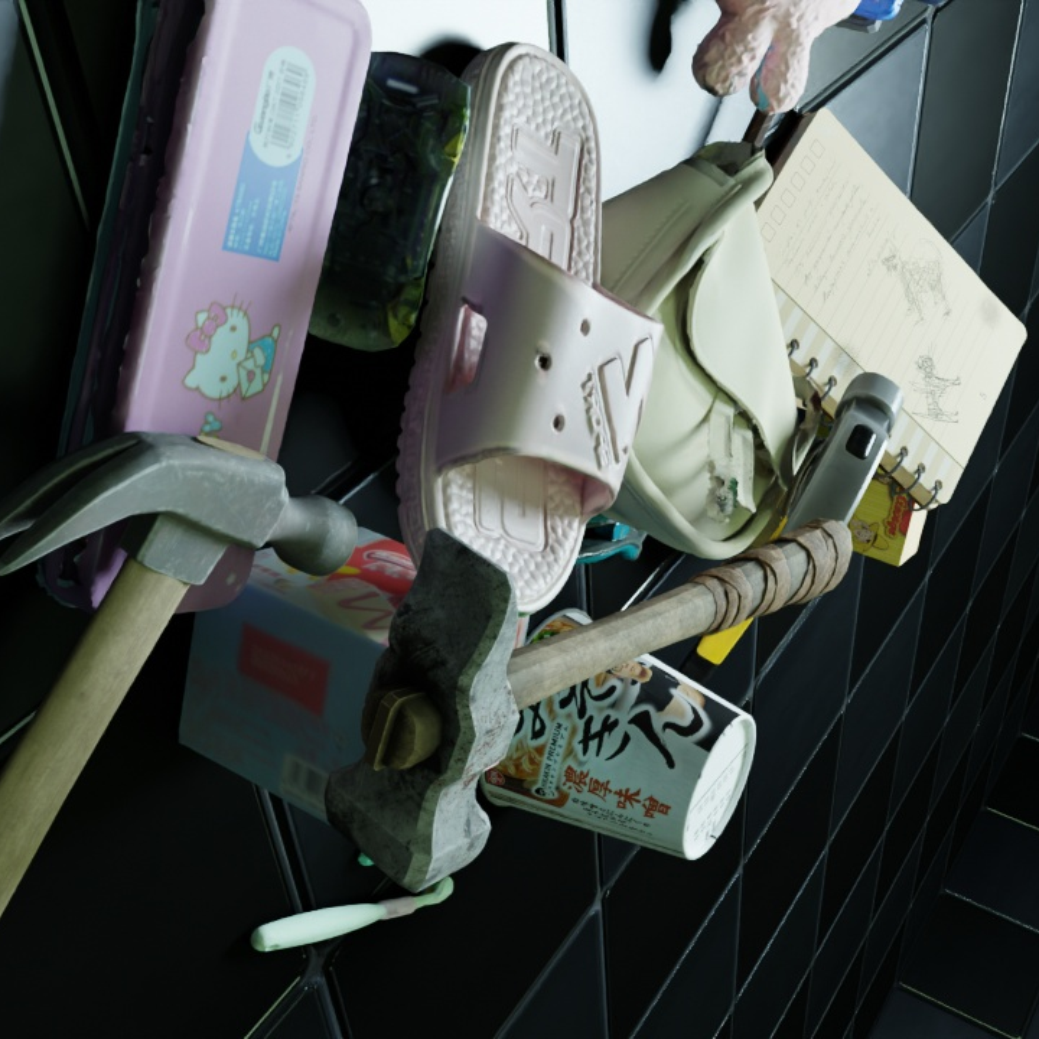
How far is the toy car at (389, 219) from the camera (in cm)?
48.1
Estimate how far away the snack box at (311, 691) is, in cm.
52.0
